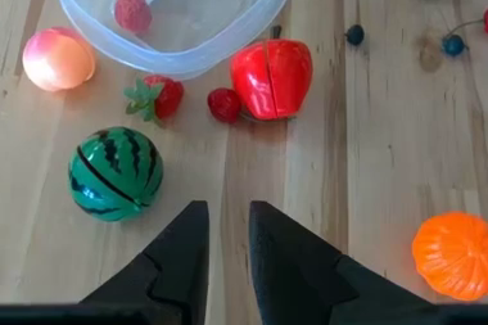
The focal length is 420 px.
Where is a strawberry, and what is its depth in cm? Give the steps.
Location: (157, 94)
Edges: (128, 88), (178, 107)
Size in the image = √((178 − 128)² + (107 − 88)²) = 53 px
Actual size ≈ 4.0 cm
Depth = focal length × actual size ÷ size in the image = 420 × 4.0 ÷ 53 = 31.7 cm
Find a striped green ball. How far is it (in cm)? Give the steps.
Location: (116, 165)
Edges: (68, 174), (162, 174)
Size in the image = 162 − 68 = 94 px
Actual size ≈ 5.8 cm
Depth = focal length × actual size ÷ size in the image = 420 × 5.8 ÷ 94 = 25.9 cm
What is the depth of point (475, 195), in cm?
28.3
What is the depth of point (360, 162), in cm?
29.8
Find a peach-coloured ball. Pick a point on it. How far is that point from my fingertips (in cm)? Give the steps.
Where the fingertips would meet: pixel (237, 223), depth ≈ 11.0 cm
Peach-coloured ball: pixel (59, 55), depth ≈ 30.8 cm
Ahead = object depth − fingertip depth = 30.8 − 11.0 = 19.8 cm
Right of the fingertips ≈ -11.3 cm
Down from the fingertips ≈ -8.9 cm
Total distance = √(ahead² + right² + down²) = √(19.8² + (-11.3)² + (-8.9)²) = 24.5 cm
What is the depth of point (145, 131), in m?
0.320
